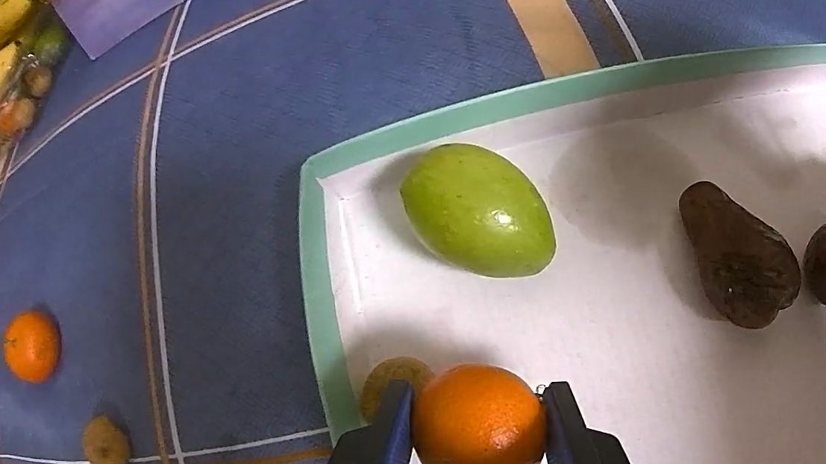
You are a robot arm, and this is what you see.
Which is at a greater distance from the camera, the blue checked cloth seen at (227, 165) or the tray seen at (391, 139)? The blue checked cloth
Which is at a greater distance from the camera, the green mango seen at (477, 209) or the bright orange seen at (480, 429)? The green mango
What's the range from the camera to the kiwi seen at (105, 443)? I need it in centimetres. Approx. 14.2 centimetres
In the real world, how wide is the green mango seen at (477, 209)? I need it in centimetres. Approx. 3.7 centimetres
